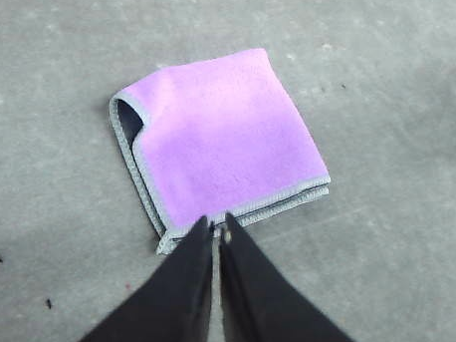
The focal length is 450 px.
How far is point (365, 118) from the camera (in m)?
0.408
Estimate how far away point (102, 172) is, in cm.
30.3
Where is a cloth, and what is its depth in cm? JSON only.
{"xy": [214, 137], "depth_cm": 33.3}
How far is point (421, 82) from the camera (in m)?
0.465
